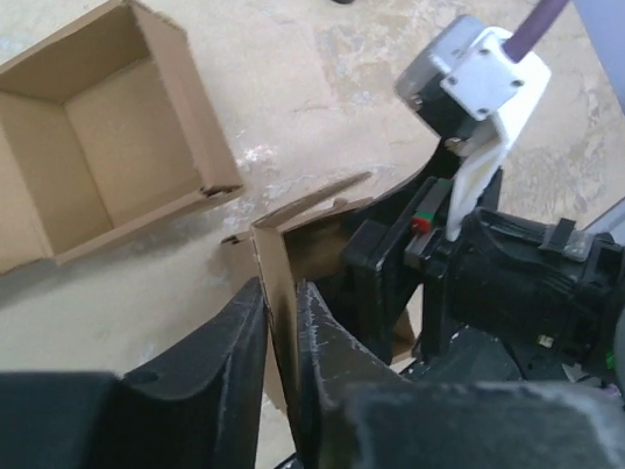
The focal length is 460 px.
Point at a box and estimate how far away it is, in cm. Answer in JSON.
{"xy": [89, 141], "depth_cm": 30.7}
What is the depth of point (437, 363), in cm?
39.3
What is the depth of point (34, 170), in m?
0.262
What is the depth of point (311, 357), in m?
0.084
